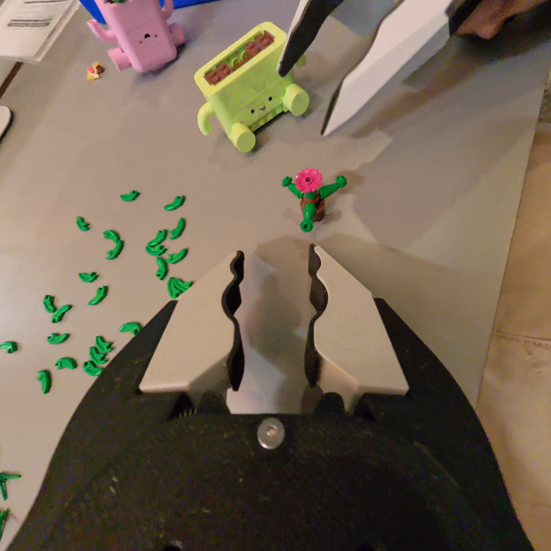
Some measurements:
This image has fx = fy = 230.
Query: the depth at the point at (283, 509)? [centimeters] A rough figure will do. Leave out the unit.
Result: 4
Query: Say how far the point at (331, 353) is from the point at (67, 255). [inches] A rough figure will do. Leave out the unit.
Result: 10
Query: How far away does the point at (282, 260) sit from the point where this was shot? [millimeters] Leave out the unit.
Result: 159
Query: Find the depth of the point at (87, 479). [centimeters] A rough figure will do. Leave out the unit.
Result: 5
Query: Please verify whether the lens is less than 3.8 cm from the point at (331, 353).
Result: No
